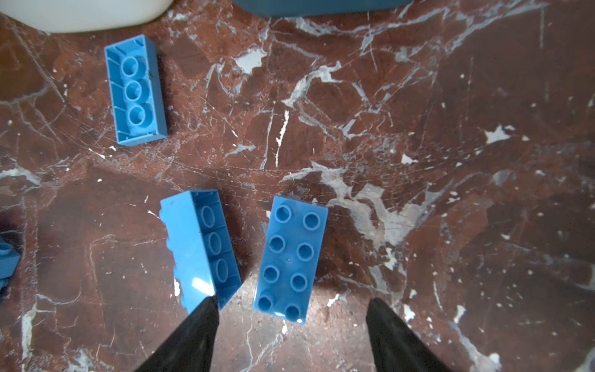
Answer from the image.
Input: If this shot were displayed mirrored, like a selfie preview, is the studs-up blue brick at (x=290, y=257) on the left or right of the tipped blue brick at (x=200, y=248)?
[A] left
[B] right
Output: A
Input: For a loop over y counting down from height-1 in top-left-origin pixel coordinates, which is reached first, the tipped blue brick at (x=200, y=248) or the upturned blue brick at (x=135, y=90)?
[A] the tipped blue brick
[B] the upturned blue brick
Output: A
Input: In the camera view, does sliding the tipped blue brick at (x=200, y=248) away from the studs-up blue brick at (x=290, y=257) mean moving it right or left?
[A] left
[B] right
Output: A
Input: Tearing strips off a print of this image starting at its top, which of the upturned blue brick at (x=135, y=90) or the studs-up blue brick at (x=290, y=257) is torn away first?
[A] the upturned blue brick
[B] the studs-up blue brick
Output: A
